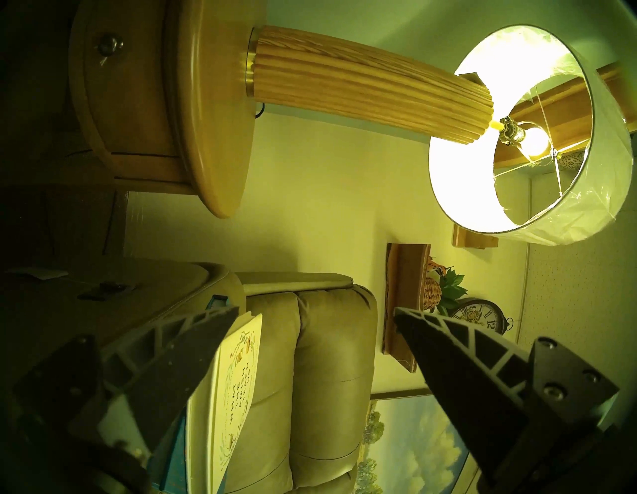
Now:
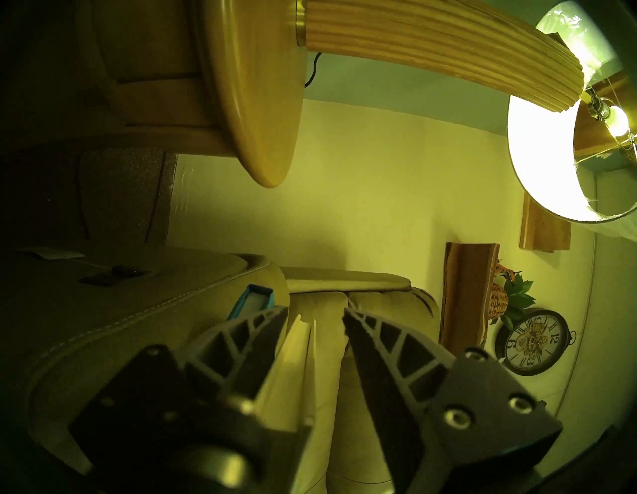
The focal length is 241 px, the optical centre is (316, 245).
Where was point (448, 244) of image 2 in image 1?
[388, 244]
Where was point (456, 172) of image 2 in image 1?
[394, 181]
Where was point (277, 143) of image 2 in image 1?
[231, 185]
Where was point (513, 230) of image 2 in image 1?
[447, 230]
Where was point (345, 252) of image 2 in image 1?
[297, 254]
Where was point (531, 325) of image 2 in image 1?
[467, 313]
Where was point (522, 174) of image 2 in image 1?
[438, 191]
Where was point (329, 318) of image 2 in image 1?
[281, 315]
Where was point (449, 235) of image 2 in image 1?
[389, 237]
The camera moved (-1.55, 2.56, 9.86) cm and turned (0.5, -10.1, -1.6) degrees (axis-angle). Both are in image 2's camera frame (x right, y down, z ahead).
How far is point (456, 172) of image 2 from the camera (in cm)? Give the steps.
Same point in image 1: (394, 181)
Lens distortion: too large to triangulate
Estimated depth ≈ 111.3 cm
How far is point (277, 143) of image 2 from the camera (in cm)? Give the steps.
Same point in image 1: (231, 185)
Lens distortion: small
With the camera's turn undone = (231, 185) rotated by (-0.5, 10.1, 1.6) degrees = (278, 188)
Disparity in y = 188 - 143 = 45 px
Pixels from centre = 188 - 245 = -57 px
Depth = (focal length × move down - pixels from centre × move ahead) / disparity = (241 × 2.56 - (-57) × 9.86) / 45 = (616.96 - (-562.02)) / 45 = 1178.98 / 45 = 26.2 cm
